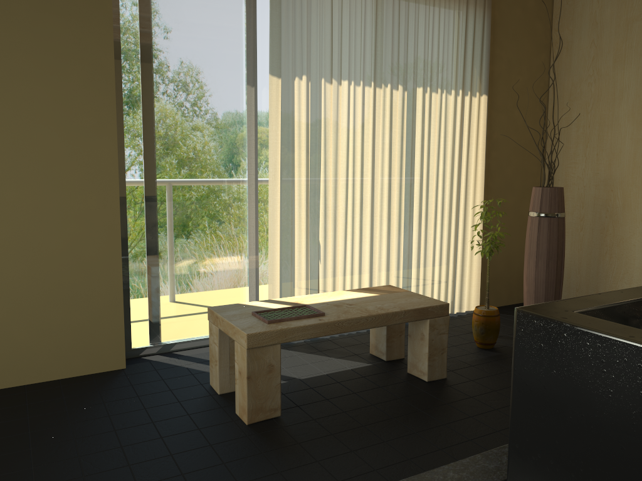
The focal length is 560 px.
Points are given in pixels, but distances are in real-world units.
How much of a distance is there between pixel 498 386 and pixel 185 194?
2012 millimetres

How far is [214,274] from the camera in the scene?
3.39 m

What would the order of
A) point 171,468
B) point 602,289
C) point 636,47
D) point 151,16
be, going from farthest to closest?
point 602,289
point 636,47
point 151,16
point 171,468

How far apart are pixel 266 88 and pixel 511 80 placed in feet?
6.39

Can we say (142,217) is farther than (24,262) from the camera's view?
Yes

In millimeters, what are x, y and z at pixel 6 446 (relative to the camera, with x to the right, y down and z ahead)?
(-1232, 840, 2178)

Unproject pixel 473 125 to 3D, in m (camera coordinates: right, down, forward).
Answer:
(1.10, -0.77, 4.01)

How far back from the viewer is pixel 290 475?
6.49 ft

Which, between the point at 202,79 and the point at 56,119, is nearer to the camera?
the point at 56,119

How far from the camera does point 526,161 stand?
4.38m

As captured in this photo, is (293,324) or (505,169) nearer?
(293,324)

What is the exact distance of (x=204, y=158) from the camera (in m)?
3.29

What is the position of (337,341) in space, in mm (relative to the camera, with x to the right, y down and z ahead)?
(105, 691, 3503)

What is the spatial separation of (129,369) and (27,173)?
1143mm

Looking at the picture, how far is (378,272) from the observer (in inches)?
148

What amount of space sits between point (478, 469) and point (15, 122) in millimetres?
2509

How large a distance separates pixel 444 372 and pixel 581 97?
2.54 meters

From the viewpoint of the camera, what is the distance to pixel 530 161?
441 cm

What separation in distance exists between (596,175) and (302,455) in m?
3.16

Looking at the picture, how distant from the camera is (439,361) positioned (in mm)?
2863

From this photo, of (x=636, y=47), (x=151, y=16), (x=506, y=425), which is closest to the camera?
(x=506, y=425)

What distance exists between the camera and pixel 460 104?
3961mm

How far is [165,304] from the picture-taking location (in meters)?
3.27
